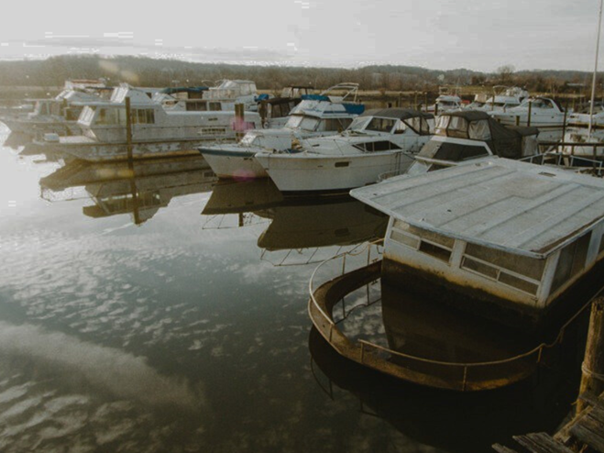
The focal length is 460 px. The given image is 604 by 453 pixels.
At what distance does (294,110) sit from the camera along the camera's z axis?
1137 inches

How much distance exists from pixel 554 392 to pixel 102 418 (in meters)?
8.01

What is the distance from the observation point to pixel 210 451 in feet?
23.6

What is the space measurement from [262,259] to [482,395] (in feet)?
28.1

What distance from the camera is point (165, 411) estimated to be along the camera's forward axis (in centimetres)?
817

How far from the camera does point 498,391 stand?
7.92 meters

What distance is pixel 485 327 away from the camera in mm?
9916

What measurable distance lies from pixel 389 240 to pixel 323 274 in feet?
8.67

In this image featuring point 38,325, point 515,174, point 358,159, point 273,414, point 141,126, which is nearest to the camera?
point 273,414

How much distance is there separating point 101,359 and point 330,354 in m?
4.57

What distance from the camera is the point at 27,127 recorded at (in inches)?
1526

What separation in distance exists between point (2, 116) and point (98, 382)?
42369mm

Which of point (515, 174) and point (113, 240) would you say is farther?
point (113, 240)

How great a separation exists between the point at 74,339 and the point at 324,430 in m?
6.09

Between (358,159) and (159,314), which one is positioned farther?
(358,159)

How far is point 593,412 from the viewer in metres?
5.23

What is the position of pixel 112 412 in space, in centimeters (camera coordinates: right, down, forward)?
(-314, 314, 826)

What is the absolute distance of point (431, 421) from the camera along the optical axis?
7.42 m

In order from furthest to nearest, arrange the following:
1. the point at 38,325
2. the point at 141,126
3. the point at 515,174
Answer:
the point at 141,126 → the point at 515,174 → the point at 38,325

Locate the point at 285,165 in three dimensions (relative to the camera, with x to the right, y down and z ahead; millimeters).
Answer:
(-620, -2699, 20864)

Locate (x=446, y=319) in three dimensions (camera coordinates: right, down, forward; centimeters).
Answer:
(345, 220, 1051)

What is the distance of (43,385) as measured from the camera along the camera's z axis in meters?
9.12

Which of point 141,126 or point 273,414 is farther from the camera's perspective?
point 141,126
